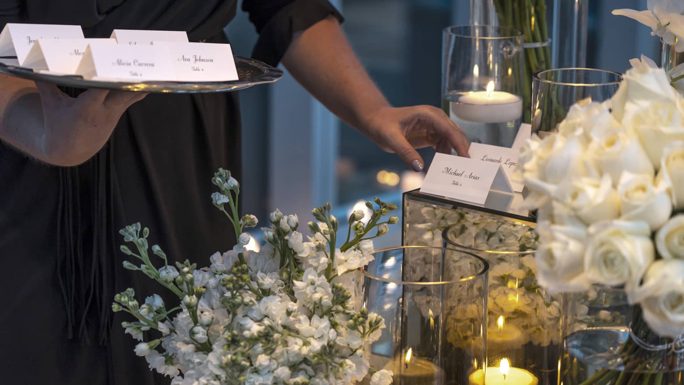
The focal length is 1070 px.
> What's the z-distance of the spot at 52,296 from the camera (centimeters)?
About 140.3 cm from the camera.
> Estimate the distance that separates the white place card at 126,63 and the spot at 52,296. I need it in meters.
Best guess: 0.491 m.
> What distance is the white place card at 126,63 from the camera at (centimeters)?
About 102.4 cm.
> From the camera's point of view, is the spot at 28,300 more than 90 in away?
No.
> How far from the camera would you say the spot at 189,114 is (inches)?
About 59.7 in.
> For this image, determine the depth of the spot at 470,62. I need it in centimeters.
Looks like 153.7 cm.
